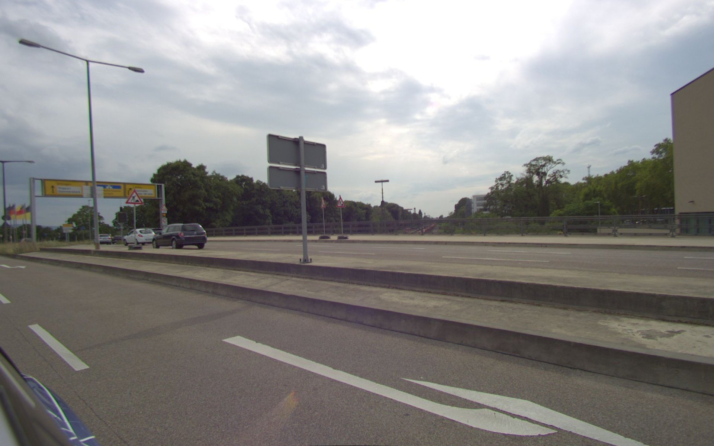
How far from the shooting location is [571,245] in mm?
15950

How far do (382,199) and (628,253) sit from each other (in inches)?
1170

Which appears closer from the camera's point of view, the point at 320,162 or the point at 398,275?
the point at 398,275

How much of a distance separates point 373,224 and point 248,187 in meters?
52.7

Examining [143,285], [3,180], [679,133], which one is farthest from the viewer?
[3,180]

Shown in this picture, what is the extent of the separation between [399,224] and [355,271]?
20.0m

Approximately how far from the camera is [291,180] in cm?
885

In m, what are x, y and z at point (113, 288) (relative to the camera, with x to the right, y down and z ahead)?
(-6.20, 1.70, 9.67)

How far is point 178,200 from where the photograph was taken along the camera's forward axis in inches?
2170

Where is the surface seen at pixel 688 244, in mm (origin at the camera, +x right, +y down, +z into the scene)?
(12562, 832, 13829)

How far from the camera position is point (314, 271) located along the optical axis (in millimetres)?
8267

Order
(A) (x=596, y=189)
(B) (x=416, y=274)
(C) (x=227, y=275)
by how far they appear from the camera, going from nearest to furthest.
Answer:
(B) (x=416, y=274), (C) (x=227, y=275), (A) (x=596, y=189)

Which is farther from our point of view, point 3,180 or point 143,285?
point 3,180

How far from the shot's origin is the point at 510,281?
215 inches

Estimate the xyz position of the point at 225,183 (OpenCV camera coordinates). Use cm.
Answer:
(-2189, -642, 6448)

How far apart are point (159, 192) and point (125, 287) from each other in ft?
169

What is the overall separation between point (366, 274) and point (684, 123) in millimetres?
45679

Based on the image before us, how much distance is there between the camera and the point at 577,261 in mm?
10260

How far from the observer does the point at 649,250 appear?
13813 millimetres

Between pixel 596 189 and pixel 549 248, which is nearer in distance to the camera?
pixel 549 248

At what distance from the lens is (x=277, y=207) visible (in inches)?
3139

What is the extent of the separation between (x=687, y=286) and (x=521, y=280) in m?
1.93

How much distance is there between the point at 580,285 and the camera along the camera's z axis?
4.90m
